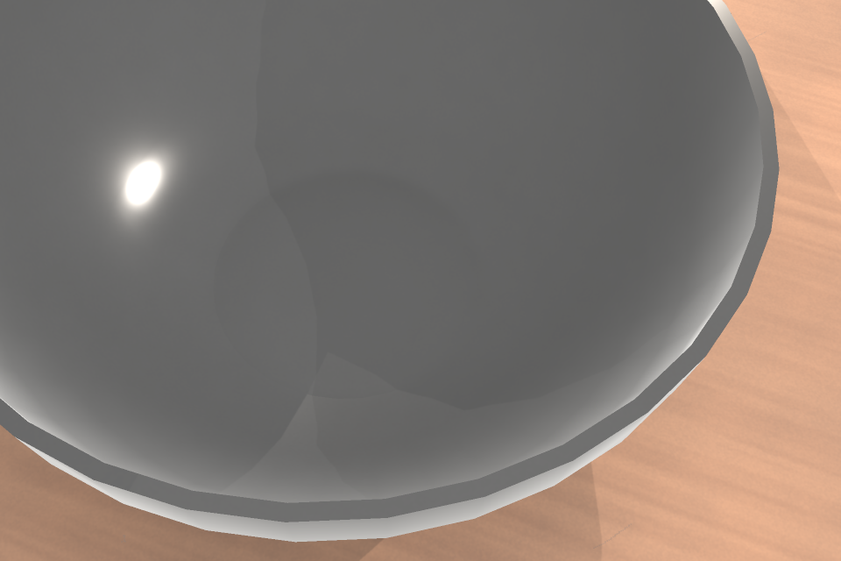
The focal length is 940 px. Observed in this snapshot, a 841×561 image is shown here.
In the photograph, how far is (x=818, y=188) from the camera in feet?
0.89

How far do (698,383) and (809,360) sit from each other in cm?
3.0

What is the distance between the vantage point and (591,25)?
24.0 centimetres

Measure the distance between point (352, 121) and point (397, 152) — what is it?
0.052 ft

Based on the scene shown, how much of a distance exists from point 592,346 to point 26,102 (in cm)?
14.5

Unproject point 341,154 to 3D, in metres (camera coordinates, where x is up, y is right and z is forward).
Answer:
(0.036, -0.022, 0.267)

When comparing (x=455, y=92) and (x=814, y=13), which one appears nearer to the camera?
(x=455, y=92)

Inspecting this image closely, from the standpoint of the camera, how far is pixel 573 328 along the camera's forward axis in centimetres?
22.6

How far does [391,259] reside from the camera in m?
0.25

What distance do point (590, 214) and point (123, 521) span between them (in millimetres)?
135

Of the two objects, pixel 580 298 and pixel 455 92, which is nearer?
pixel 580 298

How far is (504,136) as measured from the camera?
10.22 inches

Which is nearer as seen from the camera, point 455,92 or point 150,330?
point 150,330

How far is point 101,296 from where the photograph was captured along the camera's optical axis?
22.7 cm

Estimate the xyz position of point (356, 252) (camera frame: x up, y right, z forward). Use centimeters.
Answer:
(0.7, -1.7, 25.1)

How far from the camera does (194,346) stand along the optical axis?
232 millimetres

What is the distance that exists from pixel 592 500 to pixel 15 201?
15.0 cm

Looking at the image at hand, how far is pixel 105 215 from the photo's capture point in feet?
0.78

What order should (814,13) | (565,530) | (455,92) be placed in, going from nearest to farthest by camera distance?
(565,530) → (455,92) → (814,13)

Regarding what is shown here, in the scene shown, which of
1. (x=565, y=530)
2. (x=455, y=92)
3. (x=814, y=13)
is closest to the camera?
(x=565, y=530)

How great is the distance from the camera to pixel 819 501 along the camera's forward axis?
0.22m

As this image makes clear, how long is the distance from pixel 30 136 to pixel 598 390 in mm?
145

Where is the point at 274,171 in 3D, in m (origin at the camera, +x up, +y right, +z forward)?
(0.030, -0.041, 0.263)
